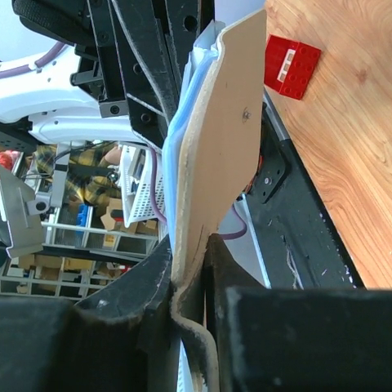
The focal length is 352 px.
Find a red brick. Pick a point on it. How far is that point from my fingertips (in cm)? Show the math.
Where the fingertips would meet: pixel (195, 236), depth ≈ 14.9 cm
Red brick: pixel (291, 66), depth ≈ 42.5 cm
Forward = object depth - fingertip depth = 42.5 - 14.9 = 27.6 cm
Right of the fingertips ≈ 10.6 cm
Down from the fingertips ≈ -17.3 cm
Distance = √(forward² + right² + down²) = √(27.6² + 10.6² + (-17.3)²) = 34.3 cm
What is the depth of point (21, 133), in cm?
47.2
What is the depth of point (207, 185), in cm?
11.5
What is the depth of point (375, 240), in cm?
29.9
